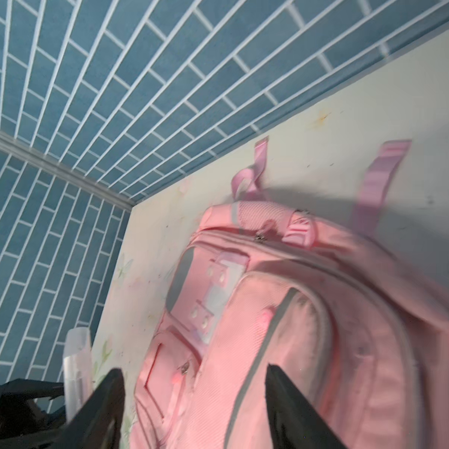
Query: How much does the wrist need to advance for the fingertips to be even with the bag at column 290, row 293?
Result: 96mm.
Query: Could you work out how far sideways the hand needs to shift to line up with the bag at column 290, row 293?
Result: 81mm right.
